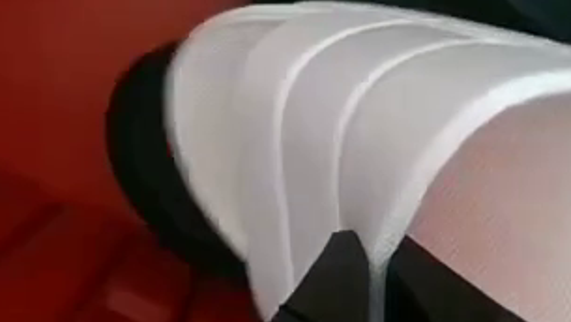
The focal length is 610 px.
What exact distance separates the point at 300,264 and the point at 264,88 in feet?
0.146

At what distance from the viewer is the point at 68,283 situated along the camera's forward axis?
20.6cm

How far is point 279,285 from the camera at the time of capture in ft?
0.492

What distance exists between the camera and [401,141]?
10.4 cm

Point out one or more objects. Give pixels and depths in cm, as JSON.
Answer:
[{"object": "ribbed wide strap", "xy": [313, 218], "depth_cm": 12.8}]

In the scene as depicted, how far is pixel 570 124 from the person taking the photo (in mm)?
121

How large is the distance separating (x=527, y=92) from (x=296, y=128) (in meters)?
0.051

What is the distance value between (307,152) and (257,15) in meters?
0.064

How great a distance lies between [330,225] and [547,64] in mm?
52

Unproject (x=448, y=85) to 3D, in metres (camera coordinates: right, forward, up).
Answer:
(0.030, 0.110, 0.014)

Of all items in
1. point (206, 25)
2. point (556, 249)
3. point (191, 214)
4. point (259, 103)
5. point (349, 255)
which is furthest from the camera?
point (191, 214)

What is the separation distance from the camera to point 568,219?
0.424ft

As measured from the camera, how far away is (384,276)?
0.090 m

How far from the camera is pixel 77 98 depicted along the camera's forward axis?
25.9 centimetres

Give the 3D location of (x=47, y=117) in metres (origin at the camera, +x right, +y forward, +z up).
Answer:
(-0.100, 0.260, 0.019)

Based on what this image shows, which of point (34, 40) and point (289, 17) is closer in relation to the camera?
point (289, 17)

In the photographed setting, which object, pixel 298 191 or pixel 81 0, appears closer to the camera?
pixel 298 191

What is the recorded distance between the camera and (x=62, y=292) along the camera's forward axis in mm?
201
